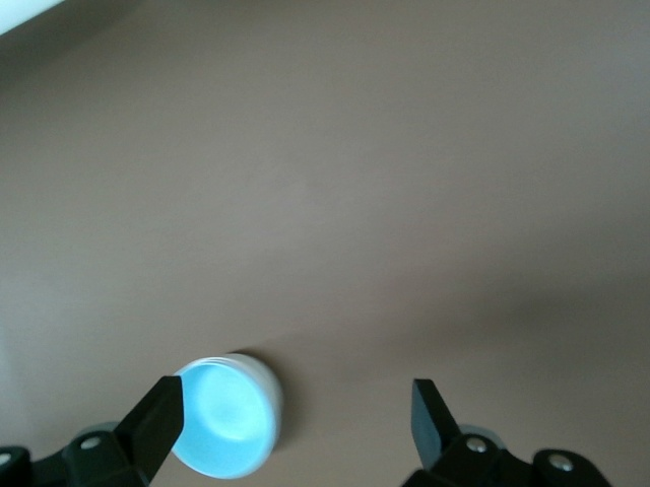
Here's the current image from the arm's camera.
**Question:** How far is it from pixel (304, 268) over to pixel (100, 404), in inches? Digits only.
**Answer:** 12.4

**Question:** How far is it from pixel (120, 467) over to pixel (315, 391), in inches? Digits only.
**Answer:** 13.7

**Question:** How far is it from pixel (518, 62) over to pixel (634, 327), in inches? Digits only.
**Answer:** 10.6

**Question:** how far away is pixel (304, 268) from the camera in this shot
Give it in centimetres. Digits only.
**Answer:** 41.9

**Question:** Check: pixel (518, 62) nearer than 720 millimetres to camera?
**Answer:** yep

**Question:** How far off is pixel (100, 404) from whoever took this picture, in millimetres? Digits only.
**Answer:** 481

